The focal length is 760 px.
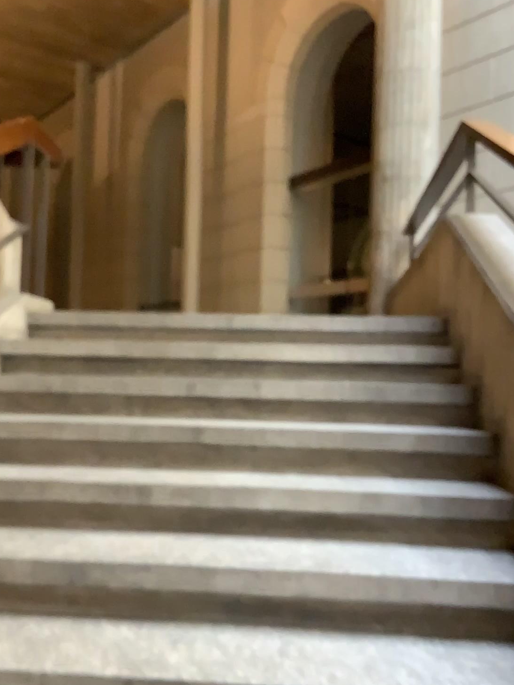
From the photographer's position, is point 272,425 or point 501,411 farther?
point 272,425

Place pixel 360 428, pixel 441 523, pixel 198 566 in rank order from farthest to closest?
pixel 360 428
pixel 441 523
pixel 198 566

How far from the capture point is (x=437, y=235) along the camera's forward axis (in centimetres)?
378

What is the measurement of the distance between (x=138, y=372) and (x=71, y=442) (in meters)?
0.58

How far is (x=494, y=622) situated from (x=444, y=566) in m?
0.18

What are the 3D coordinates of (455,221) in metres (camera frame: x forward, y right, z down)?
(3.62, 0.93, -0.57)

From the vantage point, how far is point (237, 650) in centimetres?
169

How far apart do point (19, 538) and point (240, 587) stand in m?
0.60

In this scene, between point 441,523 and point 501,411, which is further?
point 501,411

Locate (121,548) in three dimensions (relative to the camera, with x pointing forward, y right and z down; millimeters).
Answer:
(1956, -351, 533)

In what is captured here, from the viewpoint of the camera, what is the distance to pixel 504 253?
287 centimetres

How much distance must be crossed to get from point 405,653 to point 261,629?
1.11ft

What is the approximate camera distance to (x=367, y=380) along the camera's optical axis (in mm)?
2996

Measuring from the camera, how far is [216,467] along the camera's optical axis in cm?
241

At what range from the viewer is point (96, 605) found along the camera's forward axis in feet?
6.31

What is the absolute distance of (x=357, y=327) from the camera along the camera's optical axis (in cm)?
355

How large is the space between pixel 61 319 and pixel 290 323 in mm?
1135

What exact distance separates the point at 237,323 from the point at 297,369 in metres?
0.64

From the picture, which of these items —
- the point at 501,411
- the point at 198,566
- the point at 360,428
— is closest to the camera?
the point at 198,566

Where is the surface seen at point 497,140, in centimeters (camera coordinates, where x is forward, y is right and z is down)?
(273, 85, -71)

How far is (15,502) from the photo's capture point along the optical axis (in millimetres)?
2275

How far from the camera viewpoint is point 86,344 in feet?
11.3

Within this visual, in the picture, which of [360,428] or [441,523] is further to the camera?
[360,428]
